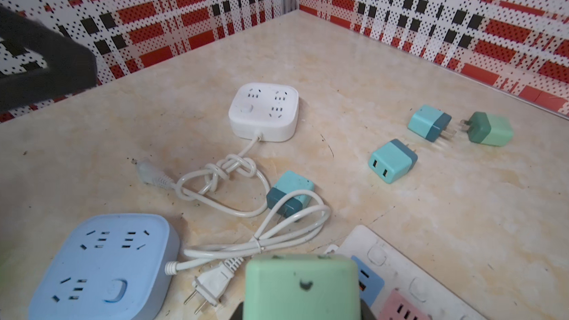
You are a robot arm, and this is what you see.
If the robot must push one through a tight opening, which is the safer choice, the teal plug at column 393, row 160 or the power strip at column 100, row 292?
the teal plug
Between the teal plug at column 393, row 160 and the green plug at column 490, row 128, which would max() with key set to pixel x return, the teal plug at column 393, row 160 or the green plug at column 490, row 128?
the green plug
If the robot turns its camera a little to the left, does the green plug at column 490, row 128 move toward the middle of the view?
no
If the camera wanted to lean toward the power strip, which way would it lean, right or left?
left
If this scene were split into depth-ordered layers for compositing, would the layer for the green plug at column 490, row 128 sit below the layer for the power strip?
yes
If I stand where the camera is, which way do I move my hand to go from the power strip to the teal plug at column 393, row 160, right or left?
right
